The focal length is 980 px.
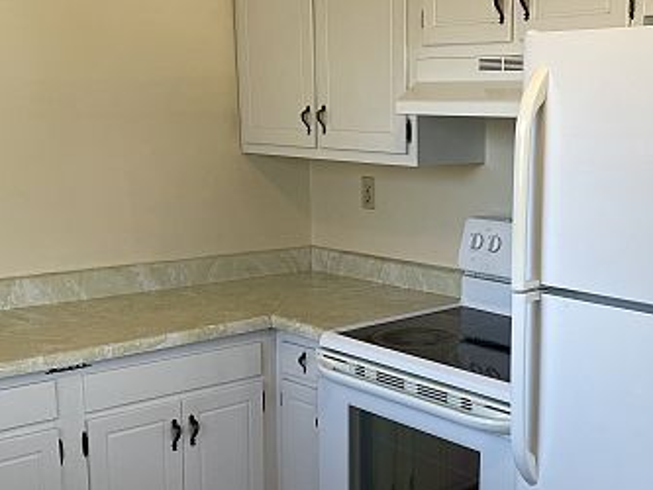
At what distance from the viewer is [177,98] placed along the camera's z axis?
356 centimetres

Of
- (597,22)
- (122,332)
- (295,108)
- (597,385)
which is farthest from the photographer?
(295,108)

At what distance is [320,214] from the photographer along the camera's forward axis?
3923 millimetres

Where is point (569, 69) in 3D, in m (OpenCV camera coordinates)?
(0.46, -0.33, 1.84)

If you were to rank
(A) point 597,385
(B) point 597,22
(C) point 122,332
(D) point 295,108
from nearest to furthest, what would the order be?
1. (A) point 597,385
2. (B) point 597,22
3. (C) point 122,332
4. (D) point 295,108

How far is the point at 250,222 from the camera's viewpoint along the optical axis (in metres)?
3.79

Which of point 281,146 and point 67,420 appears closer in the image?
point 67,420

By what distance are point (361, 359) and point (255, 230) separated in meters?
1.25

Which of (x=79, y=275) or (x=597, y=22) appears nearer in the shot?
(x=597, y=22)

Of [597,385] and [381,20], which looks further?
[381,20]

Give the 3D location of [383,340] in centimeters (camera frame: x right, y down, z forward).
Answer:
(16, 27, 274)

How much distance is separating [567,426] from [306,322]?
1198 millimetres

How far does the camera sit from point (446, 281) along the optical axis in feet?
11.1

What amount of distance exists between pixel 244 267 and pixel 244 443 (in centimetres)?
86

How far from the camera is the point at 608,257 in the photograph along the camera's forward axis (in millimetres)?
1798

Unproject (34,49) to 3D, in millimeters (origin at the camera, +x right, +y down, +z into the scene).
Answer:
(-902, -603, 3239)

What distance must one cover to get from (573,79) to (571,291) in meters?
0.40

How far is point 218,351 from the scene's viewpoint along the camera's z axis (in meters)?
3.01

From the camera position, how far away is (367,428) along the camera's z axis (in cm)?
273

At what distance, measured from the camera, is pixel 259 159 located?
149 inches

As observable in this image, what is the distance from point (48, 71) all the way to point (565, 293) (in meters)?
2.02

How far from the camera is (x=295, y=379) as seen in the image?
121 inches

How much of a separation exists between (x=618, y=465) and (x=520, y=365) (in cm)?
28
